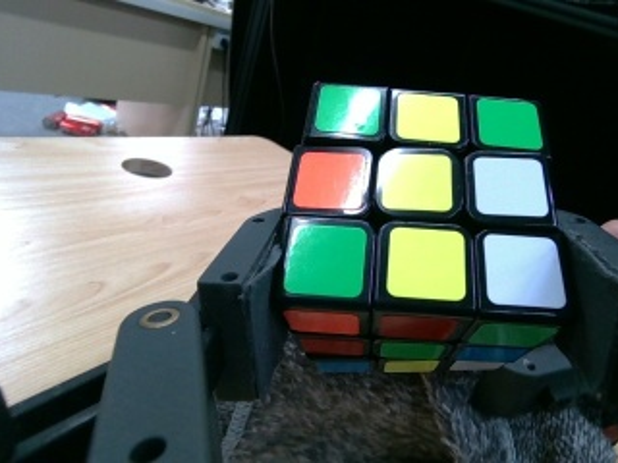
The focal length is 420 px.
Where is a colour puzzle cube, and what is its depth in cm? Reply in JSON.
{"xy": [423, 286], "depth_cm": 8.5}
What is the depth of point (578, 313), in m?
0.08
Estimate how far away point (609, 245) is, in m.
0.08
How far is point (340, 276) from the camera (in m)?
0.09
